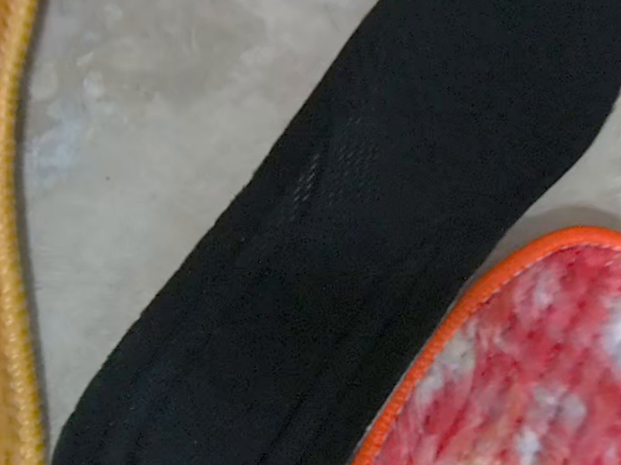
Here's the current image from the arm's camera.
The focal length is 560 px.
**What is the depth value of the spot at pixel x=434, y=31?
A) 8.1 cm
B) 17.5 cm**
B

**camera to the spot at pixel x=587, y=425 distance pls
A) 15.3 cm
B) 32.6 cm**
A

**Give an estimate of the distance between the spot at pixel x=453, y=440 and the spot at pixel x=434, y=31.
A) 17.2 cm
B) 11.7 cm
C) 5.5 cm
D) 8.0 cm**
B

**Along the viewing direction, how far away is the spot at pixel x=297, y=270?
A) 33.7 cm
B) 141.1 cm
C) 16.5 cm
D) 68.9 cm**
C

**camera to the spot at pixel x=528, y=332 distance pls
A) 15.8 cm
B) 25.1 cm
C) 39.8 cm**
A

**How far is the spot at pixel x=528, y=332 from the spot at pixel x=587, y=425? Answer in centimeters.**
3.1 cm

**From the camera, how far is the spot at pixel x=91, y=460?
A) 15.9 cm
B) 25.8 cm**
A

